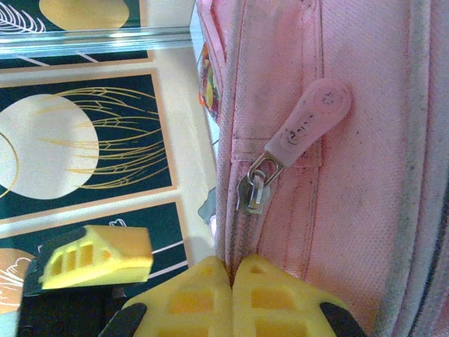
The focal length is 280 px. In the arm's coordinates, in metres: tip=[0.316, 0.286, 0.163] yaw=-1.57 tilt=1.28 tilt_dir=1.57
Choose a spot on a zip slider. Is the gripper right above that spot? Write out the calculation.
Zip slider: pixel (254, 190)
Where the gripper would land: (288, 259)
Error right in the image: about -0.002 m
Error up in the image: about 0.029 m
Image right, in the arm's axes = (cos(yaw), sin(yaw)) = (cos(-1.57), sin(-1.57)) = (0.001, -1.000)
Image up, in the arm's axes = (-sin(yaw), cos(yaw)) = (1.000, 0.001)
Move = error right * image right + error up * image up = -0.002 * (0.001, -1.000) + 0.029 * (1.000, 0.001) = (0.029, 0.002) m
Goal = tip + move = (0.316, 0.286) + (0.029, 0.002) = (0.345, 0.288) m
Length of the move = sqrt(0.029^2 + 0.002^2) = 0.029 m
Lined up (within 0.02 m)? 0.029 >= 0.02, so no
